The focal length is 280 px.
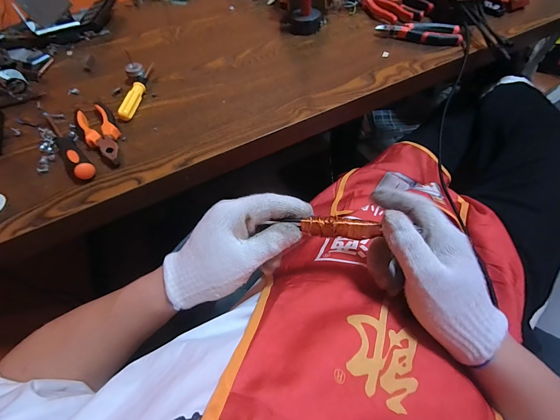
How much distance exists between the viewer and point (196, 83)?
0.508 m

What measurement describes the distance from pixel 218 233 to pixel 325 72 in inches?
15.59

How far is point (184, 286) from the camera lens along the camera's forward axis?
26.1 cm

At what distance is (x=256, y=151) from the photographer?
0.440 meters

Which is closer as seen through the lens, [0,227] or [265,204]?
[265,204]

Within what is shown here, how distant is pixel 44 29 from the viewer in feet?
1.887

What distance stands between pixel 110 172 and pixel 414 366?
0.421m

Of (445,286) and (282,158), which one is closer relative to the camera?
(445,286)

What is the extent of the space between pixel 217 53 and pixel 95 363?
545 millimetres

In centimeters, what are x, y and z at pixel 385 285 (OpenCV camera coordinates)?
(10.6, 7.6, 27.8)

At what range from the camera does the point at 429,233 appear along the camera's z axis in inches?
9.64

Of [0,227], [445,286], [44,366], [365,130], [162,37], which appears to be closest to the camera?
[445,286]

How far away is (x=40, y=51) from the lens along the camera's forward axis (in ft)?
1.890

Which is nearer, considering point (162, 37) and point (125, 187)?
point (125, 187)

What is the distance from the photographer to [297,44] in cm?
56.6

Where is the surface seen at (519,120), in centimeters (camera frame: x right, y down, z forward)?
(50.5, -19.0, 58.5)

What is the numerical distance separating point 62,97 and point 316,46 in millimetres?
485

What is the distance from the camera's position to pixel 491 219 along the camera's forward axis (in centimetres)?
45.3

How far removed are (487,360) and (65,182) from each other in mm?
515

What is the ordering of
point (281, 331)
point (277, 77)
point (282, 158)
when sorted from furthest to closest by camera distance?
point (282, 158) > point (277, 77) > point (281, 331)

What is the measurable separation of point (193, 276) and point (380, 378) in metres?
0.179

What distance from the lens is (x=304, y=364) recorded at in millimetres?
213

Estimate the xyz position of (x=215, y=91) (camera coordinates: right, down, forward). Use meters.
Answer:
(-0.116, -0.211, 0.493)
